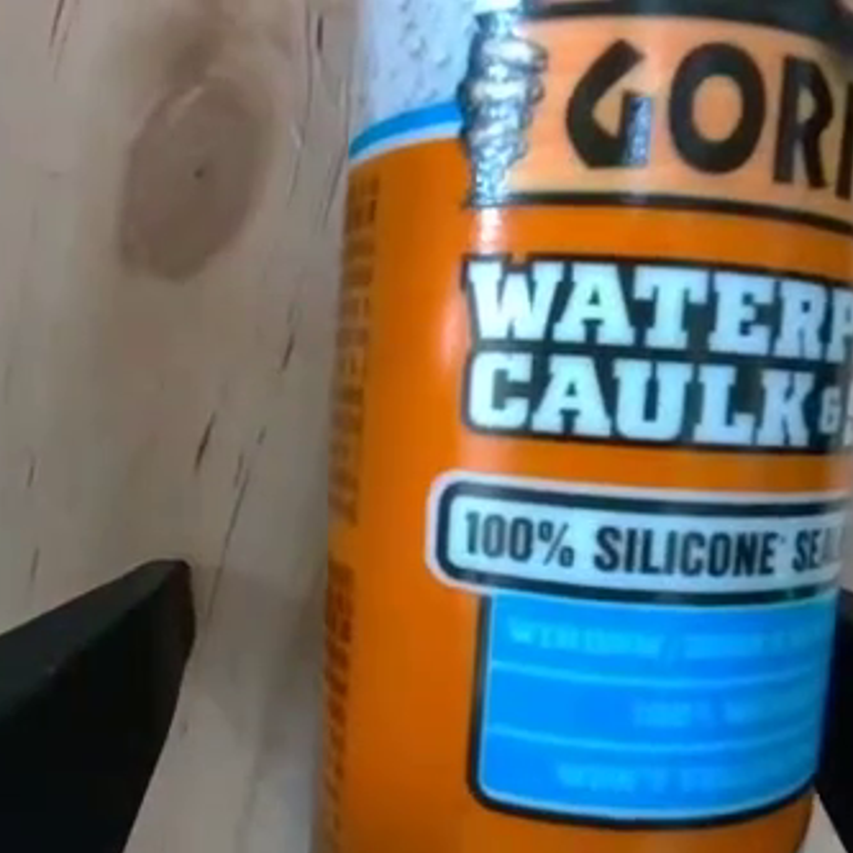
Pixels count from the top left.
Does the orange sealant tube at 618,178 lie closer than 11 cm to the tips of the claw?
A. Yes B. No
A
